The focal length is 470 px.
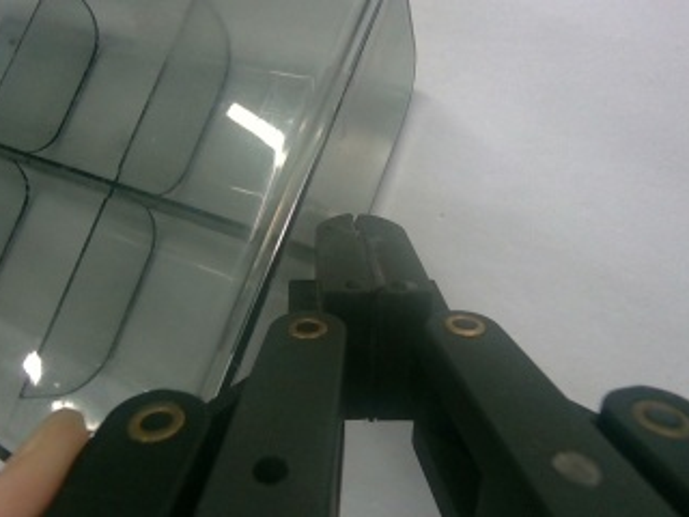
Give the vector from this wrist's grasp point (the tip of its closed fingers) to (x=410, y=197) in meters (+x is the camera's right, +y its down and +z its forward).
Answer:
(0.015, -0.023, 0.018)

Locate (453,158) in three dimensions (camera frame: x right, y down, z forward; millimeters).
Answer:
(30, -27, 130)

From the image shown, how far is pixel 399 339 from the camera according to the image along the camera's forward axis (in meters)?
0.080

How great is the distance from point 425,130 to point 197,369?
93 mm

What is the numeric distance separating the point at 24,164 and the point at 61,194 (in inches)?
0.89

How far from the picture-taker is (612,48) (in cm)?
12.7

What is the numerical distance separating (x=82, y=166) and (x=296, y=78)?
84 millimetres

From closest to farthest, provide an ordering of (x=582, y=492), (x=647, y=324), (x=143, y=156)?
(x=582, y=492) < (x=647, y=324) < (x=143, y=156)

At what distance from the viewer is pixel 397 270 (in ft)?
0.282

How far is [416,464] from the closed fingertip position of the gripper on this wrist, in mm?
45

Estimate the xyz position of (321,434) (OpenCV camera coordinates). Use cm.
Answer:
(-0.3, 2.0, 5.4)

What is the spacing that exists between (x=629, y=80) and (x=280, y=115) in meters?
0.094

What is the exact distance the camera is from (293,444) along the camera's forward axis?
0.052 metres

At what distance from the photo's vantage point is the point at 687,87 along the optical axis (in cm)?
12.0

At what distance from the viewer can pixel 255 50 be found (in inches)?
5.99

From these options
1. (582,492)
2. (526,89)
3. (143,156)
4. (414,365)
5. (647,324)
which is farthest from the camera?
(143,156)

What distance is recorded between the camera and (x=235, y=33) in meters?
0.158

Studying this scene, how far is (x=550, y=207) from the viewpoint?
0.121m

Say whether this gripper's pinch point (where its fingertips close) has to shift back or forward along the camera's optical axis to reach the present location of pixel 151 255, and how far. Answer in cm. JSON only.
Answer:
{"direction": "forward", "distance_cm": 3.3}

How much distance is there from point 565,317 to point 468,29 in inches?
3.41

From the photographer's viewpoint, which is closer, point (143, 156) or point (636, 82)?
point (636, 82)

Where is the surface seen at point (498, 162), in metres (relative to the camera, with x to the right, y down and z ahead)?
(0.041, -0.026, 0.127)

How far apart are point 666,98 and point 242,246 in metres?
0.118

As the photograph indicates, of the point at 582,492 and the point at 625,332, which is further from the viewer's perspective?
the point at 625,332

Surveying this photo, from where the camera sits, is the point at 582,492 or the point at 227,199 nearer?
the point at 582,492

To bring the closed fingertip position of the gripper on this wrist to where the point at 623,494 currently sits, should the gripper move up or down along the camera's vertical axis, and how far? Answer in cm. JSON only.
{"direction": "down", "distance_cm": 1.6}

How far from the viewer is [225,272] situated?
0.447 feet
